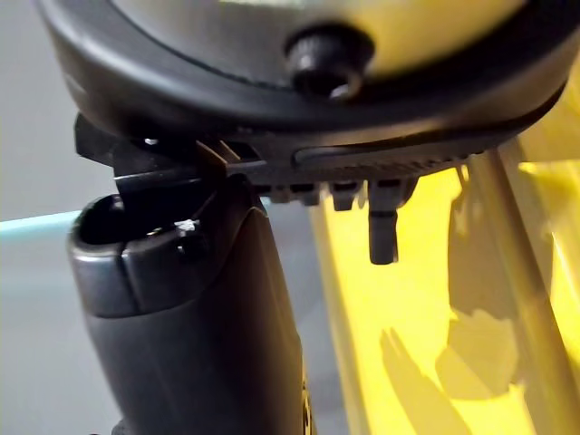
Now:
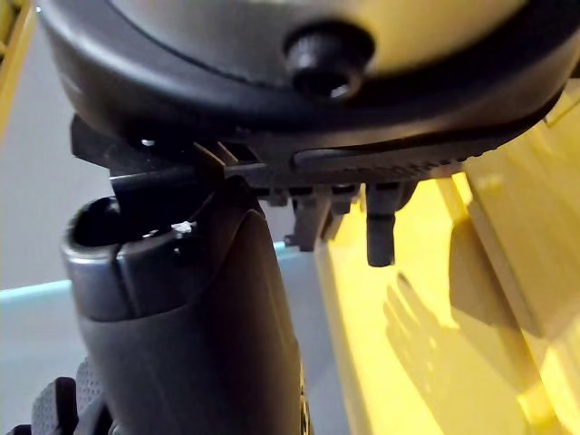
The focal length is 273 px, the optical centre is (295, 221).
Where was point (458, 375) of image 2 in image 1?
[442, 276]
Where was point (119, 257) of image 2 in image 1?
on the gripper
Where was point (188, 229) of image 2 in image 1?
on the gripper
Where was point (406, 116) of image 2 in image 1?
on the gripper
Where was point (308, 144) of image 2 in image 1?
on the gripper
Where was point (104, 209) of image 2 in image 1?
on the gripper
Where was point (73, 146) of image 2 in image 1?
on the gripper
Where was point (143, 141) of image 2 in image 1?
on the gripper
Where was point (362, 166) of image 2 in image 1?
on the gripper
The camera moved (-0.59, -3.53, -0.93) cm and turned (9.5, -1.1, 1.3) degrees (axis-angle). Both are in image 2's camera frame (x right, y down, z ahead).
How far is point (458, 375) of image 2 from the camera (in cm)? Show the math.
Same point in image 1: (442, 276)
Lens distortion: small
With the camera's turn undone = (442, 276) rotated by (-9.5, 1.1, -1.3) degrees = (458, 322)
Disparity in y = 322 − 375 = -53 px
Pixels from centre = 322 − 221 = 101 px
Depth = (focal length × move down − pixels from centre × move ahead) ÷ disparity = (273 × (-3.53) − 101 × (-0.93)) ÷ (-53) = (-963.69 − (-93.93)) ÷ (-53) = -869.76 ÷ (-53) = 16.4 cm
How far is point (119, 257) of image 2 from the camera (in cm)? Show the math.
Same point in image 1: it moves with the camera, so can't triangulate
Estimated depth ≈ 4.8 cm
